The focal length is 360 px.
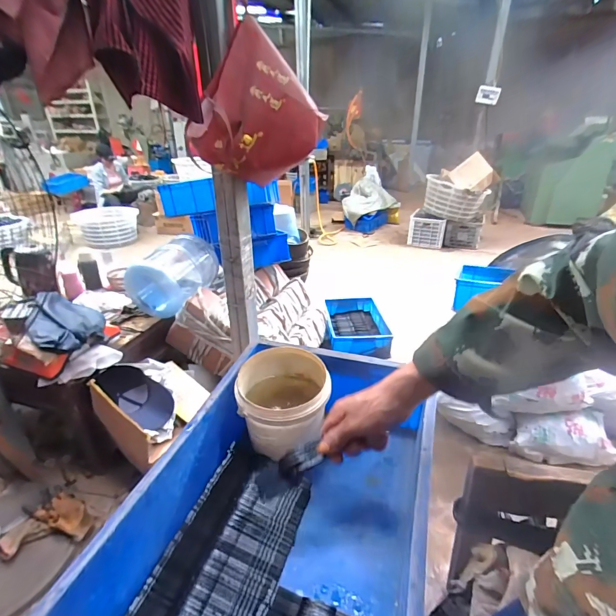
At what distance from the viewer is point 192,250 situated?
1712mm

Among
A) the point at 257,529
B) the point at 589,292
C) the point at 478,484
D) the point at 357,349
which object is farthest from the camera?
the point at 357,349

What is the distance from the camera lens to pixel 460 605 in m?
0.377

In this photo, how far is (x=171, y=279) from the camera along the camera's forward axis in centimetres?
155.7

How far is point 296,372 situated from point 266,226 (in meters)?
1.265

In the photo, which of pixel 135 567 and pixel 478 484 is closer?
pixel 478 484

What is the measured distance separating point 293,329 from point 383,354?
0.567 m

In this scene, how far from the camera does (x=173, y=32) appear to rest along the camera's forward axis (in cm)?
87.9

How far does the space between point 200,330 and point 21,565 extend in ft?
3.038

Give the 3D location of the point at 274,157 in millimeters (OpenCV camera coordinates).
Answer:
(-98, -443, 1060)

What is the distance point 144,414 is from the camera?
4.122 feet

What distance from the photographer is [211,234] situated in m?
1.841

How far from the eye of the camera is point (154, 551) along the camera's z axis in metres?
0.470

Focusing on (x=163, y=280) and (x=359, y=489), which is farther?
(x=163, y=280)

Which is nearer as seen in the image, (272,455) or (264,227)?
(272,455)

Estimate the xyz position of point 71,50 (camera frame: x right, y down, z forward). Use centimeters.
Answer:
(-52.4, -56.9, 80.2)

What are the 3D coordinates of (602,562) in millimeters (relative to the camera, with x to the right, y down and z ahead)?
(210, 182, 256)

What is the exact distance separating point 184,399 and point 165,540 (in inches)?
36.42

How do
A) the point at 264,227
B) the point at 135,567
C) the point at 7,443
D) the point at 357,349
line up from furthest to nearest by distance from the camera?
1. the point at 357,349
2. the point at 264,227
3. the point at 7,443
4. the point at 135,567

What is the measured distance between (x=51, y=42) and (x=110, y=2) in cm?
16.5

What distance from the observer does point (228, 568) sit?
47.5 cm

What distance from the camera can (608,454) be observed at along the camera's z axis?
138.5cm

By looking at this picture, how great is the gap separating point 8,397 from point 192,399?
27.42 inches
